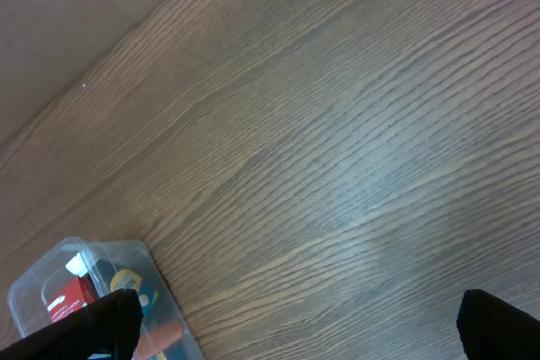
the red box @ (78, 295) from gripper fingertips - 0.40 m
the container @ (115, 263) sideways distance from gripper - Left by 0.21 m
the container ahead of fingertips along the gripper's axis - 0.25 m
